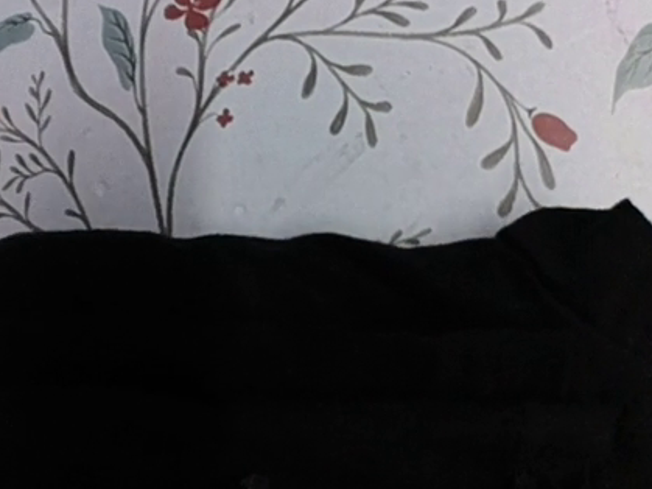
<question>From the camera's point of view, is the surface at 532,38 more than 54 mm away? True or false?</question>
<answer>True.</answer>
<question>The surface at 91,137 is how far from the camera?</question>
<answer>120 mm.</answer>
<question>Distance of the surface at 444,436 from the lens?</question>
<answer>95 mm.</answer>
<question>Checking: how far is the surface at 414,285 from my camera right now?</question>
<answer>100 mm.</answer>
<question>Depth to the surface at 212,277, please.</question>
<answer>103 mm.</answer>
<question>please estimate depth for the surface at 352,270</question>
<answer>102 mm.</answer>
<question>If I drew a straight line from the surface at 383,407 to the surface at 91,137, how long would it be?</question>
<answer>92 mm.</answer>
